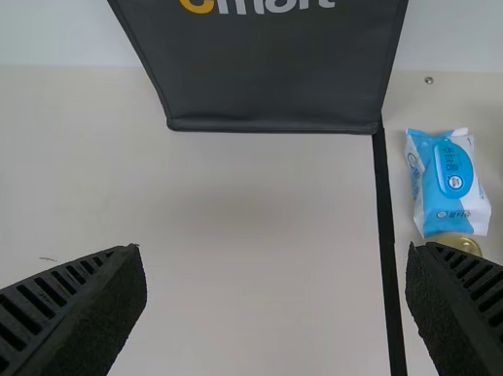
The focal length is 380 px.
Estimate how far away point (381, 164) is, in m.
0.524
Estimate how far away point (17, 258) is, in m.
0.457
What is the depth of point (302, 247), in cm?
47.0
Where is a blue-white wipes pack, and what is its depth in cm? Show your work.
Position in the image: (450, 198)
Edges: (411, 187), (477, 177)
Size in the image = sqrt((477 - 411)^2 + (187 - 177)^2) = 67 px
Physical size: about 7.7 cm
Distance = focal length * physical size / size in the image = 380 * 7.7 / 67 = 43.7 cm
